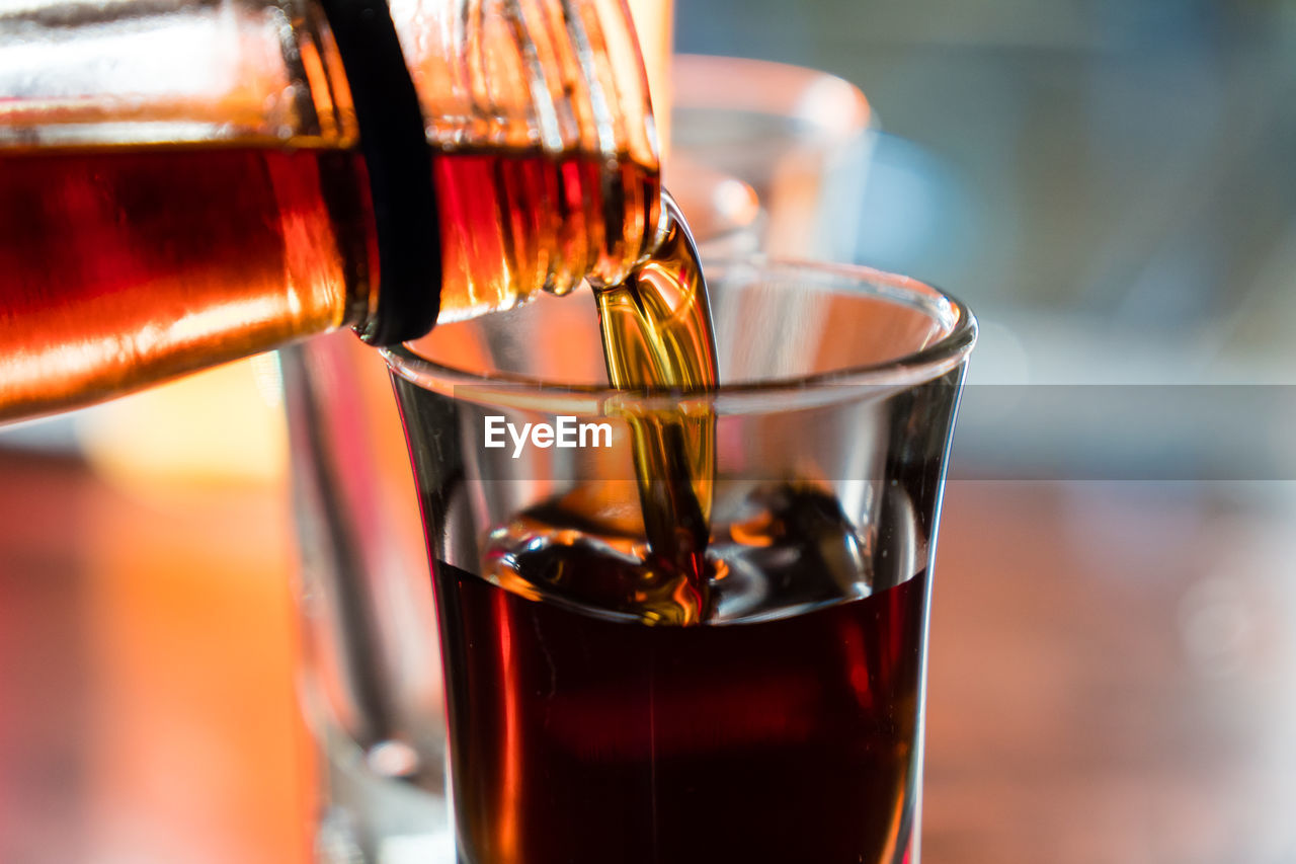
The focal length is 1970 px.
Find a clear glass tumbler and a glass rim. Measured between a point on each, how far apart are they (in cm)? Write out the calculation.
Clear glass tumbler: pixel (777, 576), depth ≈ 17.4 cm
Glass rim: pixel (743, 389), depth ≈ 15.2 cm
Offset across the image ≈ 1.6 cm
Depth offset = 17.4 - 15.2 = 2.2 cm
Straight-line distance = sqrt(offset across the image^2 + depth offset^2) = sqrt(1.6^2 + 2.2^2) = 2.7 cm
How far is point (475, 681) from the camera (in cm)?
17.1
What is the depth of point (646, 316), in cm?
17.5
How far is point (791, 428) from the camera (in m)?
0.158
